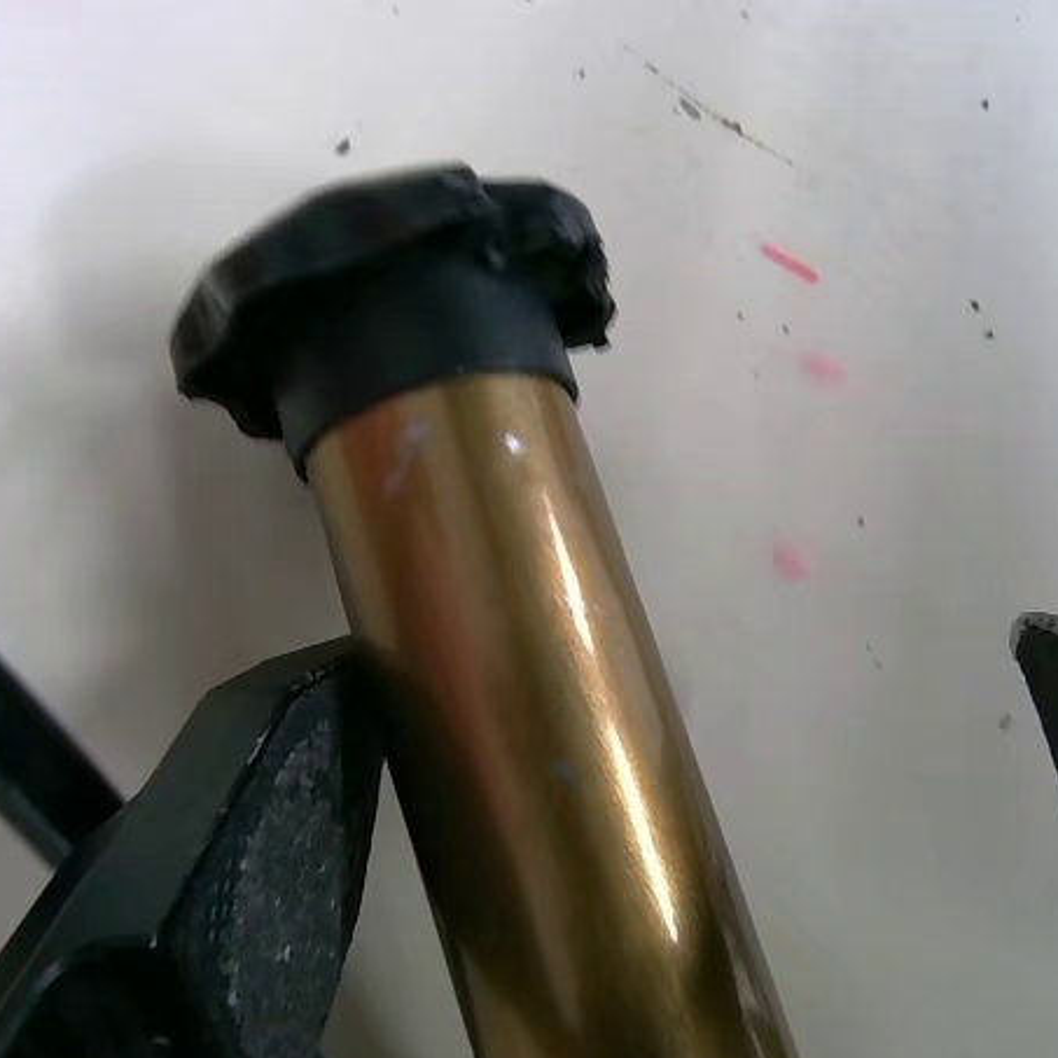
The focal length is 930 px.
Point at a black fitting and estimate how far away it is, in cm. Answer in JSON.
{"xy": [393, 286], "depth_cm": 8.5}
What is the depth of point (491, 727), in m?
0.081
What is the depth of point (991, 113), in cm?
18.4
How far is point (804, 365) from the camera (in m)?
0.142
